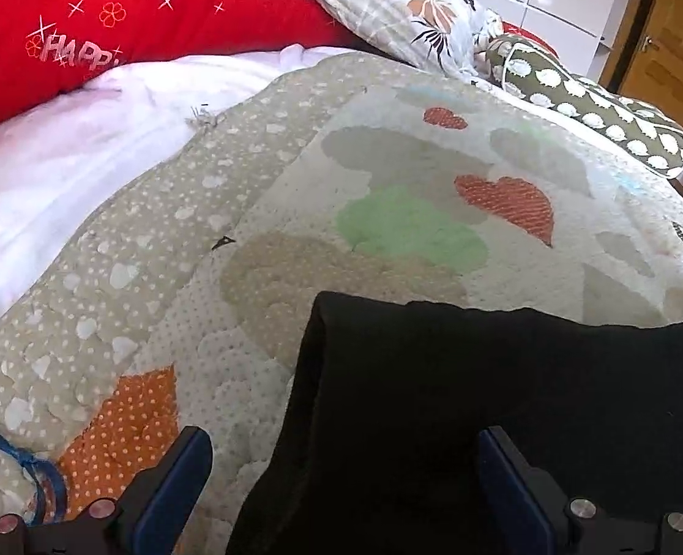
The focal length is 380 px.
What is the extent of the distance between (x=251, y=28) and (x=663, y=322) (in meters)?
0.635

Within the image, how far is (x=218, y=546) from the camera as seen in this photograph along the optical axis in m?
0.105

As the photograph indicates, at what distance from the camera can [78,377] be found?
141mm

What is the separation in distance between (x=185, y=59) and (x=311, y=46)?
0.710ft

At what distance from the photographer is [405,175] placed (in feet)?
0.945

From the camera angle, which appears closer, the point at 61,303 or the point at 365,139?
the point at 61,303

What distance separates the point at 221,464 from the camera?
12.8 cm

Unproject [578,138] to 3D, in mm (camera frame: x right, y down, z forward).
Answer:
(364, -229, 478)

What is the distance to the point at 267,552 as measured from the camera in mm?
95

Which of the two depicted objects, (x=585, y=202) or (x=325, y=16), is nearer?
(x=585, y=202)

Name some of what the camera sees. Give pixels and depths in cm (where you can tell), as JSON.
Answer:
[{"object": "black pants", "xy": [421, 437]}, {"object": "heart-patterned quilt", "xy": [391, 172], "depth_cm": 28.8}]

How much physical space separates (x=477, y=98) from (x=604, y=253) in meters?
0.321

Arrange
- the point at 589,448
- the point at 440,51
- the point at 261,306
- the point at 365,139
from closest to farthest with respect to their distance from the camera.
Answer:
1. the point at 589,448
2. the point at 261,306
3. the point at 365,139
4. the point at 440,51

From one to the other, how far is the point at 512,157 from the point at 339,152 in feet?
0.593

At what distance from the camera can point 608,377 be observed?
0.149 metres

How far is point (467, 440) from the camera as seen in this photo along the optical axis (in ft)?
0.393

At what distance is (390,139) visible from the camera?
12.86 inches

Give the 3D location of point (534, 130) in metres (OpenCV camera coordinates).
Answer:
(0.247, -0.199, 0.420)
